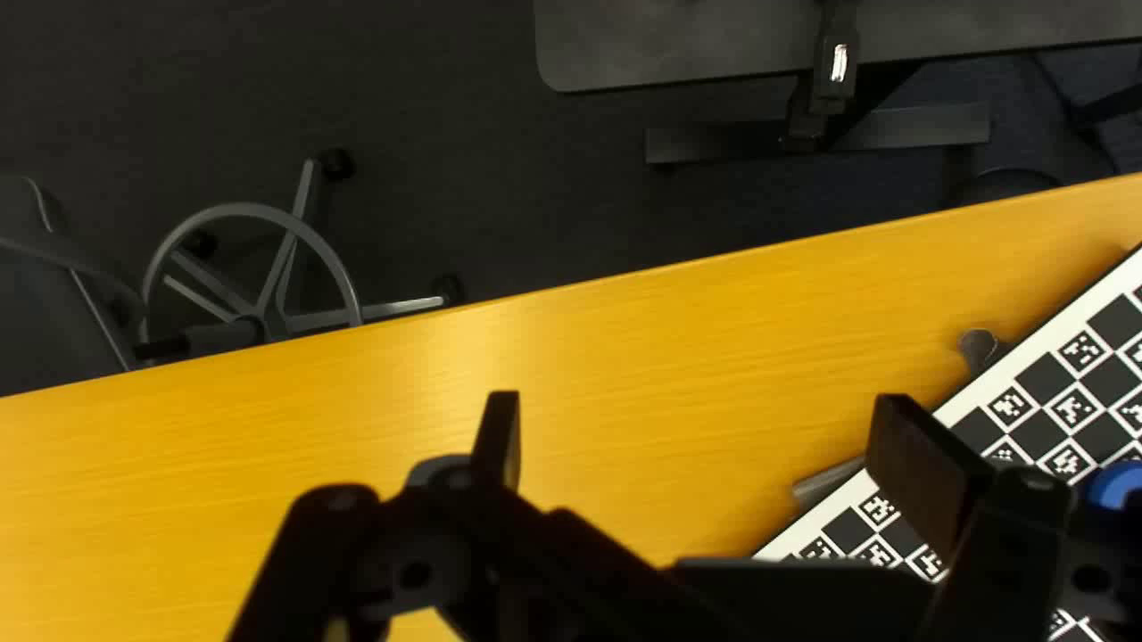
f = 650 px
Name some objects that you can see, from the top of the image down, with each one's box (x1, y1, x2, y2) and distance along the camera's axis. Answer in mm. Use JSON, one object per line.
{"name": "gray metal bar", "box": [829, 102, 990, 151], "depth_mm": 1140}
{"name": "gray metal bar", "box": [275, 159, 321, 315], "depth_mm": 1394}
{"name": "gray metal bar", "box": [256, 232, 296, 313], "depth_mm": 1355}
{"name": "gray metal bar", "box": [170, 250, 254, 315], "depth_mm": 1376}
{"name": "black and white checkerboard", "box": [756, 251, 1142, 642], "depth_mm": 317}
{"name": "gray metal bar", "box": [286, 296, 445, 333], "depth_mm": 1380}

